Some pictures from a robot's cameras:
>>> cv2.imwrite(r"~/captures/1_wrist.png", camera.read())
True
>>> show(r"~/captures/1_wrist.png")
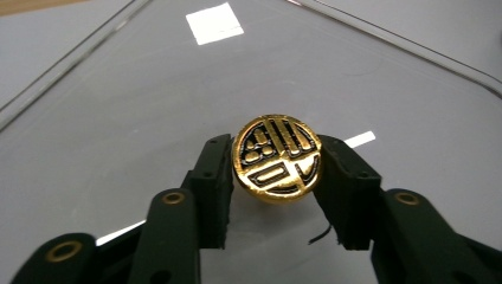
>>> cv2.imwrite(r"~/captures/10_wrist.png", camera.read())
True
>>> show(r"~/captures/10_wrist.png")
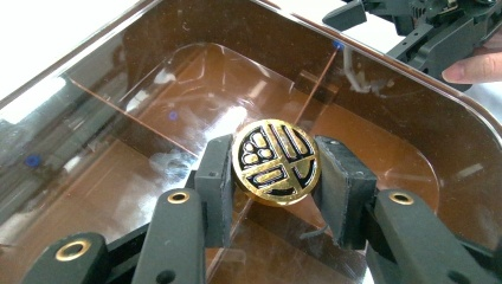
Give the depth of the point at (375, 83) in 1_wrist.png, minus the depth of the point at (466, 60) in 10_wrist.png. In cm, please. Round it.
-5 centimetres.

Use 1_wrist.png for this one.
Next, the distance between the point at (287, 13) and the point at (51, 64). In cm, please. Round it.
15 centimetres.

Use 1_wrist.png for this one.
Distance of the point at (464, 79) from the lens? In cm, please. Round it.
16 centimetres.

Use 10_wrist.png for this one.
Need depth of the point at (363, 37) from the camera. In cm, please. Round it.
28 centimetres.

